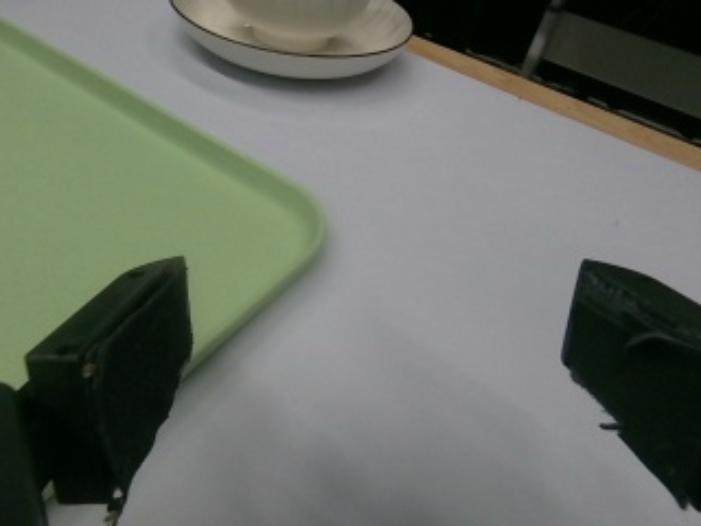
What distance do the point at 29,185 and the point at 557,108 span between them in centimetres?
40.0

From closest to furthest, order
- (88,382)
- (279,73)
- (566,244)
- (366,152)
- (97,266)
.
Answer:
(88,382)
(97,266)
(566,244)
(366,152)
(279,73)

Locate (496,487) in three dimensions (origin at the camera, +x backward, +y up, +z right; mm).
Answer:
(-157, -73, 47)

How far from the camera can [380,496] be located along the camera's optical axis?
0.148 metres

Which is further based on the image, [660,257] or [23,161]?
[660,257]

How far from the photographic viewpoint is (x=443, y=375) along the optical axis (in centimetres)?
18.3

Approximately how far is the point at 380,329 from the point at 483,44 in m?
1.753

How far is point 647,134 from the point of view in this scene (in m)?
0.414

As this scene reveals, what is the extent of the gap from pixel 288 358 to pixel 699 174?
0.320m

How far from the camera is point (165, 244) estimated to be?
0.202 metres

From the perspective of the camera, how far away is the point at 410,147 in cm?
29.5

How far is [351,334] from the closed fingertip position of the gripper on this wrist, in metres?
0.080

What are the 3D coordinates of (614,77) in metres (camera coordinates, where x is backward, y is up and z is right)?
(-1.492, 0.570, 0.810)

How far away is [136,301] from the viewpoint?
0.072 meters

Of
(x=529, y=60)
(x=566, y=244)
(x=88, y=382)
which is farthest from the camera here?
(x=529, y=60)

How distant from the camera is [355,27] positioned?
0.362 m

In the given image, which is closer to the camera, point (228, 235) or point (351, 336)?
point (351, 336)

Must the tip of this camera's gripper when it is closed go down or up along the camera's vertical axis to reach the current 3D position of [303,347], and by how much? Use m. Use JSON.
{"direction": "down", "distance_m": 0.026}

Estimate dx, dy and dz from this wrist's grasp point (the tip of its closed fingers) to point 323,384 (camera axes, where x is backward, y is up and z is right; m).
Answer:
(-0.059, -0.037, -0.014)

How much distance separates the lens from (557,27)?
149.6 centimetres

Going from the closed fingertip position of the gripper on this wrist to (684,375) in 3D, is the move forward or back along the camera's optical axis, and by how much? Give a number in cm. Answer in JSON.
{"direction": "back", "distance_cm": 4.5}

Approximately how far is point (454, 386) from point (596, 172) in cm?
20.6

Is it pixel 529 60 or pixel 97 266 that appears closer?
pixel 97 266

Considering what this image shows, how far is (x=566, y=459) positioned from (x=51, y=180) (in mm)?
246

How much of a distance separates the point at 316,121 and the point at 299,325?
0.158 metres

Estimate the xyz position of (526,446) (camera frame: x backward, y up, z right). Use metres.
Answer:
(-0.169, -0.064, 0.062)

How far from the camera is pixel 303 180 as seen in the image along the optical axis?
0.253 meters
